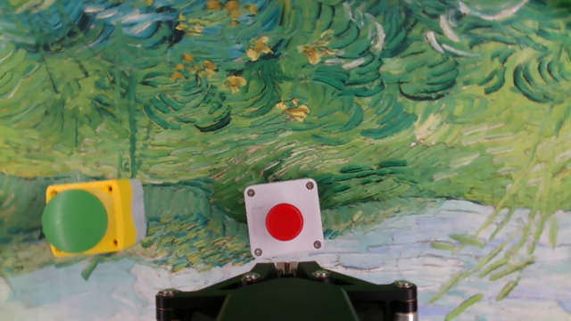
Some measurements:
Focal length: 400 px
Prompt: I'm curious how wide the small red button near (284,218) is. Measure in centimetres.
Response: It's about 3.4cm across.

